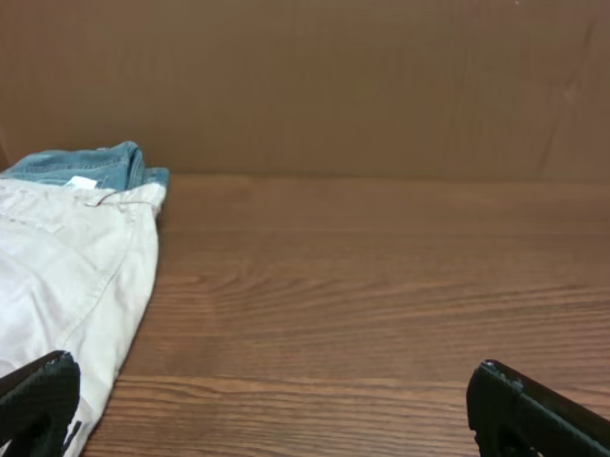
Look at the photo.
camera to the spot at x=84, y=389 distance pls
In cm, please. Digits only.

26.5

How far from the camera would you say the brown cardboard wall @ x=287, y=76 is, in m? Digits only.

0.563

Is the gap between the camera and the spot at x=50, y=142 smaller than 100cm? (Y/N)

Y

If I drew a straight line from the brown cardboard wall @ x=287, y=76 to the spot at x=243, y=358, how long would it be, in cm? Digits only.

39.5

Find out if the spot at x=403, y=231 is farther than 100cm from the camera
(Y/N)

N

